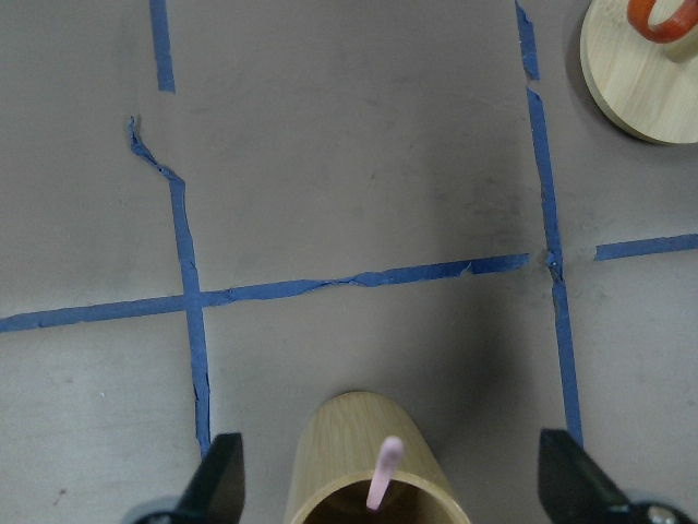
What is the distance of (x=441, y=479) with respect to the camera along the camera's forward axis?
21.9 cm

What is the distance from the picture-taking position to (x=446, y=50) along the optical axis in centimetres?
33.0

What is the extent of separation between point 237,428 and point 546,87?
11.80 inches

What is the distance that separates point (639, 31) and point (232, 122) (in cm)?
23.0

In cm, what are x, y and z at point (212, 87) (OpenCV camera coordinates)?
(-9.1, -10.9, 32.1)

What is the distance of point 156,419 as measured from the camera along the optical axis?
12.50 inches

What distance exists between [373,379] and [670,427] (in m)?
0.203

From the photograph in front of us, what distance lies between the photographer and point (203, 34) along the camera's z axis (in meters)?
0.321

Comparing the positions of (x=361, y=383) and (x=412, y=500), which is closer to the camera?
(x=412, y=500)

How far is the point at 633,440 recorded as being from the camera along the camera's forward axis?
335mm

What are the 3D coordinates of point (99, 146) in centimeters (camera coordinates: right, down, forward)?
(-16.1, -7.0, 31.7)

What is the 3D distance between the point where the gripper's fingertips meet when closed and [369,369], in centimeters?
16.6

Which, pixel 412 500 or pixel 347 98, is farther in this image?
pixel 347 98

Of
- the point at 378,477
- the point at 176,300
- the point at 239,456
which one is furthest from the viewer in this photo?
the point at 176,300

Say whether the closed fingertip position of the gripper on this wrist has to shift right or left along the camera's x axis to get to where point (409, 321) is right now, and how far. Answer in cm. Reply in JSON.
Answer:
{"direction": "right", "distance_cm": 2.4}

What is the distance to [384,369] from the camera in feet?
1.070

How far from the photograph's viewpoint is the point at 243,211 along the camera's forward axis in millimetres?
322

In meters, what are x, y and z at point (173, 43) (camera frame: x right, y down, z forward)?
(-0.115, -0.137, 0.320)

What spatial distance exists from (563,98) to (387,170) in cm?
12.7

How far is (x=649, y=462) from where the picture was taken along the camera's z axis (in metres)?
0.336

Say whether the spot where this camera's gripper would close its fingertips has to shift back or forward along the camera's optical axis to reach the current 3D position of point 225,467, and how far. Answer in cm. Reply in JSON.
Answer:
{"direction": "back", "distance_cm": 3.5}

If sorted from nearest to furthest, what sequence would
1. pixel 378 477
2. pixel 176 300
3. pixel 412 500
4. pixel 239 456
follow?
pixel 239 456 → pixel 378 477 → pixel 412 500 → pixel 176 300

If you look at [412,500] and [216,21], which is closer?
[412,500]

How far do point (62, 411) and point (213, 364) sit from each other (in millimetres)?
97

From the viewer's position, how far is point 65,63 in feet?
1.036

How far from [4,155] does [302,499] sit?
10.95 inches

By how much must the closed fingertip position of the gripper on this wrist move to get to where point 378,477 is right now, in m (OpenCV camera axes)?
(-0.002, 0.026, 0.039)
